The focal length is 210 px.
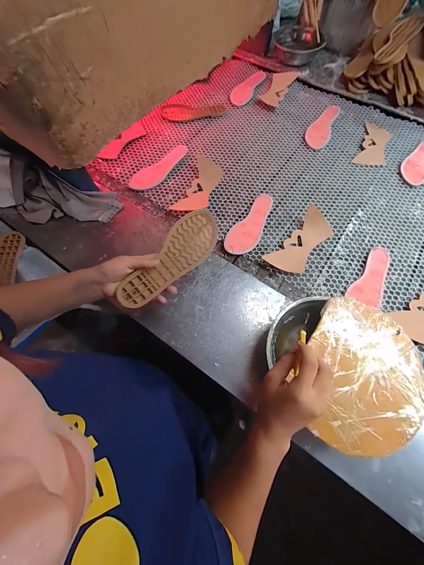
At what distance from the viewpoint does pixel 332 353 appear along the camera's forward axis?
14.60 inches

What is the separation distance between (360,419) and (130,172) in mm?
812

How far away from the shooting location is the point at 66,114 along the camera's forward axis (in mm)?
420

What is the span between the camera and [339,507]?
100.9cm

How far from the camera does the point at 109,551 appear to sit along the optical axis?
5.98 inches

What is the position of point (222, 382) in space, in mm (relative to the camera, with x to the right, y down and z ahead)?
(21, 195, 413)

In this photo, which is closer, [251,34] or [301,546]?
[251,34]

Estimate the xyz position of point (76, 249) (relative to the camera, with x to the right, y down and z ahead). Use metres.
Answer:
(-0.336, -0.081, 0.526)

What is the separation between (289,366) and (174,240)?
0.293 meters

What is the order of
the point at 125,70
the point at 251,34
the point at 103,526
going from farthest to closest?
the point at 251,34, the point at 125,70, the point at 103,526

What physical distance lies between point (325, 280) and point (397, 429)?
0.993 feet

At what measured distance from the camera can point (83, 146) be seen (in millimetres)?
471

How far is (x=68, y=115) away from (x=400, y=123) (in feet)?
3.360

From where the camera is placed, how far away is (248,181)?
66.6 cm

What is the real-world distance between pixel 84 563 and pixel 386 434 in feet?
1.307

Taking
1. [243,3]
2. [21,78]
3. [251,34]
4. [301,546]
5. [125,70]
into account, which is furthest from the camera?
[301,546]

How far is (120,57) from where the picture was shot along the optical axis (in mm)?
444

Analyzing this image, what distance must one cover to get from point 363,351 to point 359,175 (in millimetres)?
585

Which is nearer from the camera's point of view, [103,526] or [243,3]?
[103,526]

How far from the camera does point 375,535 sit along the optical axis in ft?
2.998

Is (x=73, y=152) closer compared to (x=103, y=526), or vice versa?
(x=103, y=526)

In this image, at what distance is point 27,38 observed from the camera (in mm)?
324

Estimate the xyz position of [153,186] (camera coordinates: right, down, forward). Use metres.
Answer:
(-0.177, -0.291, 0.641)
